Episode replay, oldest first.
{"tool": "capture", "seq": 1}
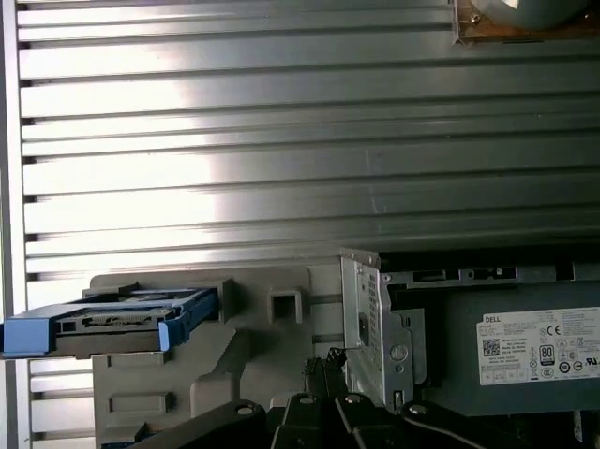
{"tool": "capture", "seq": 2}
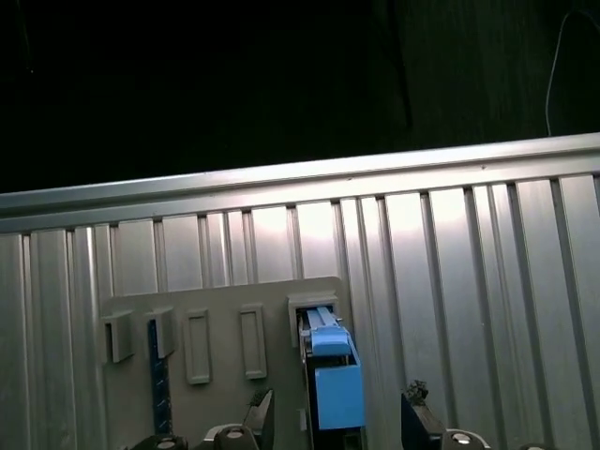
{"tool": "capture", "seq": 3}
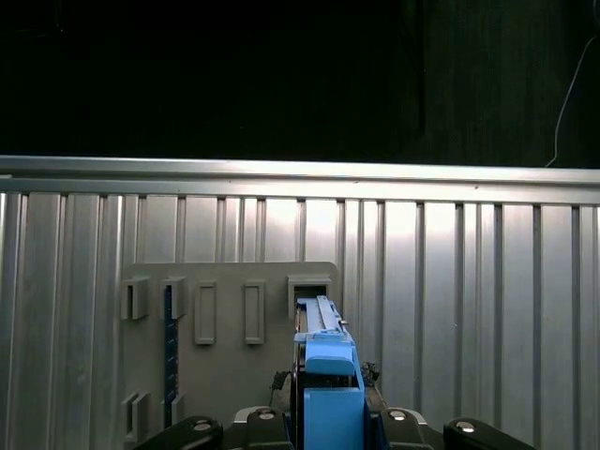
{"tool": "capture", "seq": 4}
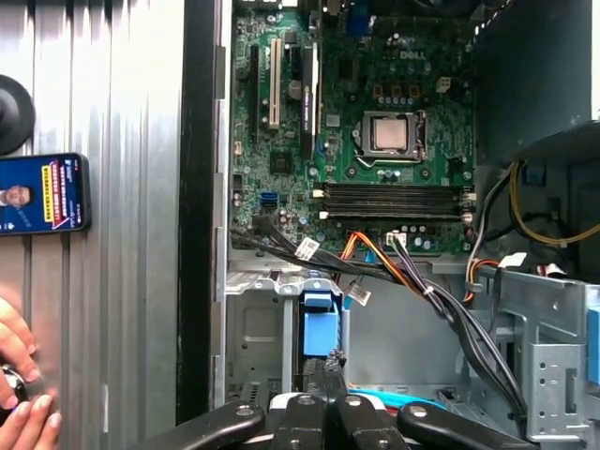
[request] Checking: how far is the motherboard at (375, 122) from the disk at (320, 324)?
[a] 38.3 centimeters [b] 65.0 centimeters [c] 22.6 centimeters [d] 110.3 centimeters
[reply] c
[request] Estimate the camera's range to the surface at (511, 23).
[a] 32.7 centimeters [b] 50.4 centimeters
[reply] a
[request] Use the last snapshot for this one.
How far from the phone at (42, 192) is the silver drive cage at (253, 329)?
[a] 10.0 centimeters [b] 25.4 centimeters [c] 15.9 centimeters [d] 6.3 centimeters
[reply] b
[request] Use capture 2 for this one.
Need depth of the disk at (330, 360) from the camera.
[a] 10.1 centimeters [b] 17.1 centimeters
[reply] b
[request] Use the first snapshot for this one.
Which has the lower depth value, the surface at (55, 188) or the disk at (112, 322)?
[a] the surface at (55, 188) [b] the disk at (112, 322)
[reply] b
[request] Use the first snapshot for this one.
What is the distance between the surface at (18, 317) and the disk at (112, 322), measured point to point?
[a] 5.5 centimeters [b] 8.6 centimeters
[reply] a
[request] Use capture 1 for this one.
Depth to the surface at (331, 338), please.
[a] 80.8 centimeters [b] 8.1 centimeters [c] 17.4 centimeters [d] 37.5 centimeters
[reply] d
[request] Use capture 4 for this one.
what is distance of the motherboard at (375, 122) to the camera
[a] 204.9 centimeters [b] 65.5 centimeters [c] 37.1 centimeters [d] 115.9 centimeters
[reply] c
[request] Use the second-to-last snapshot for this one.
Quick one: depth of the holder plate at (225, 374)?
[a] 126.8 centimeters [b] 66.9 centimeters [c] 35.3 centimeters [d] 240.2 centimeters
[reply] c
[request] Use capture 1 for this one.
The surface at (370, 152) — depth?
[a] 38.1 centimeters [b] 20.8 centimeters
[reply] a
